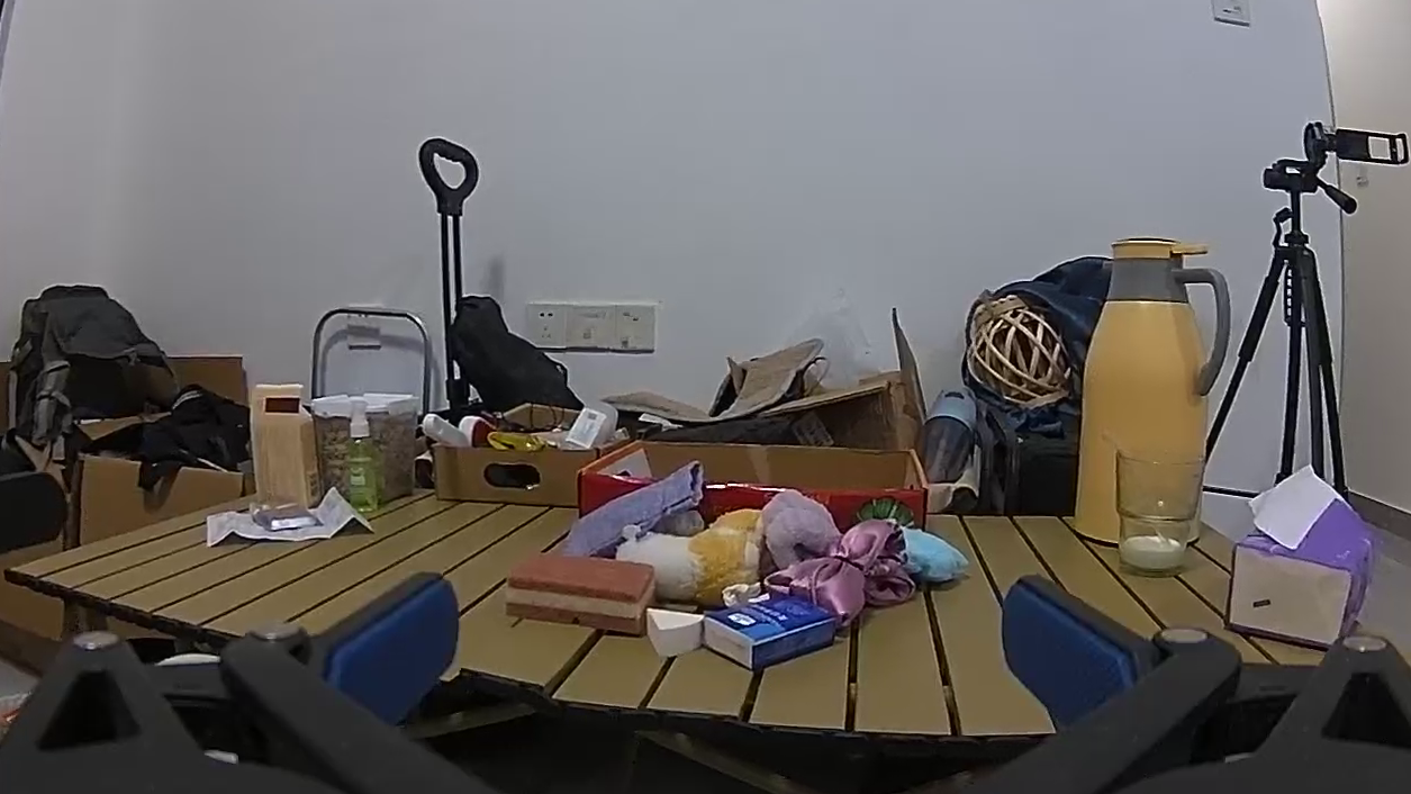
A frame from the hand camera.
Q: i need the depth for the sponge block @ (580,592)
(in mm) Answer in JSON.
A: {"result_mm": 581}
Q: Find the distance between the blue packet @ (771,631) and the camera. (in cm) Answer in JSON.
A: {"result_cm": 52.7}
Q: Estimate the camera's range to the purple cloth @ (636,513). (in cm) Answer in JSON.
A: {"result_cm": 70.6}
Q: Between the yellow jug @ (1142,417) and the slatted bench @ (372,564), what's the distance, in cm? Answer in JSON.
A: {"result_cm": 75.3}
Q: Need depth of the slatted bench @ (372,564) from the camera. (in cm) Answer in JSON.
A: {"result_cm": 71.6}
